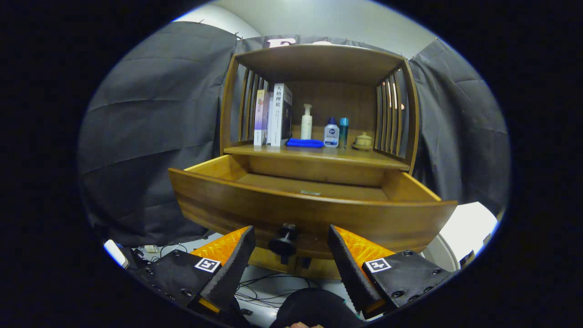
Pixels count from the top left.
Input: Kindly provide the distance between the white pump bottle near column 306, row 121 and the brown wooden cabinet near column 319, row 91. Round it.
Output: 22 cm.
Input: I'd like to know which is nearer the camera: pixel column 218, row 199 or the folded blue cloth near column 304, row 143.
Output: Pixel column 218, row 199.
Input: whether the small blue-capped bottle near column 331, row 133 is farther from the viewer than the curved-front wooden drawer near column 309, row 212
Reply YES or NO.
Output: YES.
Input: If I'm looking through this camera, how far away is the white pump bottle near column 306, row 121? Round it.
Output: 57 cm.
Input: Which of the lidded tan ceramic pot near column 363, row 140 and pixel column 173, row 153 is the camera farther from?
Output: Pixel column 173, row 153.
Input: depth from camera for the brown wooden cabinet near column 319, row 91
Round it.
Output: 61 cm.
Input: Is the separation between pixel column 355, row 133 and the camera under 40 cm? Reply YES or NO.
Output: NO.
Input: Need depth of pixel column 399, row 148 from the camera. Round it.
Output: 39 cm.
